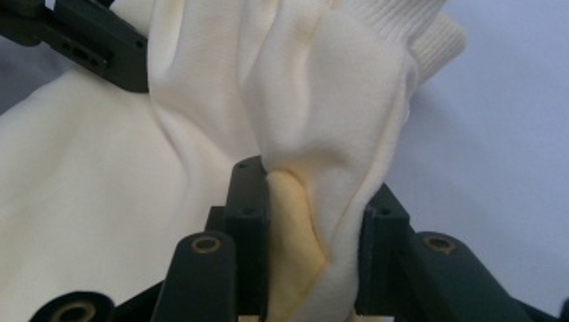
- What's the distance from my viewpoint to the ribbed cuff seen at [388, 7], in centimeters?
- Roughly 7.6 cm
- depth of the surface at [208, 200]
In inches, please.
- Roughly 4.7 in
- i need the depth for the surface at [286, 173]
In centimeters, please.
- Roughly 8.8 cm
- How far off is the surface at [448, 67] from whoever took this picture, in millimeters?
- Roughly 153 mm
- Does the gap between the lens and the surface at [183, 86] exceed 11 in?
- No
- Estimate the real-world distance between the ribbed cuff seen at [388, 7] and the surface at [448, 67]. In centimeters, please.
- Roughly 8.9 cm
